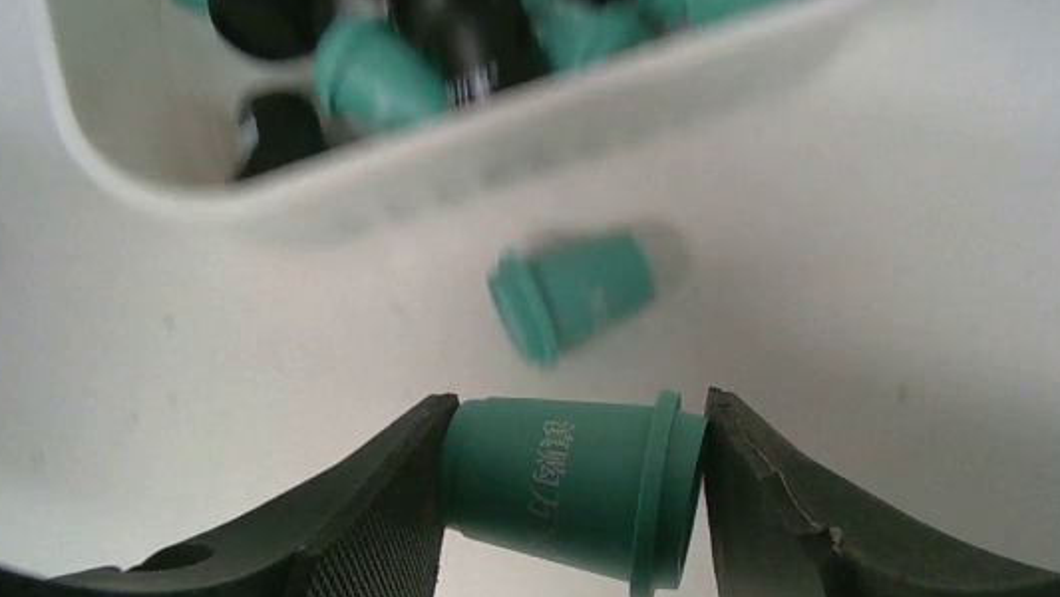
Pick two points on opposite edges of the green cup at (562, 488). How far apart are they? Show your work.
Real span ≈ 4.3 cm
Edge pixels: (440, 477), (697, 502)
Span in the image = √((697 − 440)² + (502 − 477)²) = 258 px
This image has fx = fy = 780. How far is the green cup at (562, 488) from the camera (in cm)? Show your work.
Depth = focal length × real span ÷ span in the image = 780 × 4.3 ÷ 258 = 13.0 cm
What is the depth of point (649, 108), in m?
0.226
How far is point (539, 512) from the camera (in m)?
0.124
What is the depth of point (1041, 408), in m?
0.233
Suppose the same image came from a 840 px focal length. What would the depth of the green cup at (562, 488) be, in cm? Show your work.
Depth = focal length × real span ÷ span in the image = 840 × 4.3 ÷ 258 = 14.0 cm
